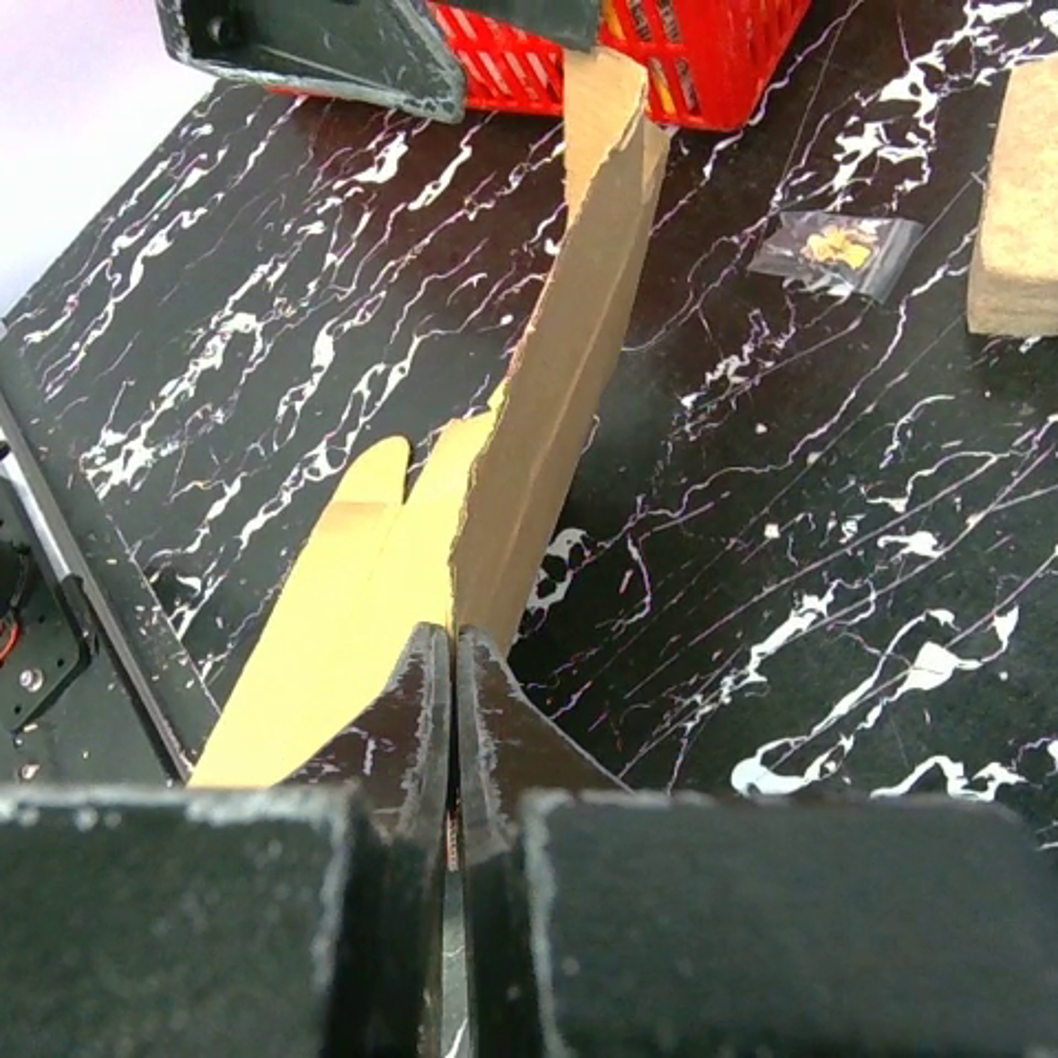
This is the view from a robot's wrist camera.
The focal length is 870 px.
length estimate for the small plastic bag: 5.9 cm
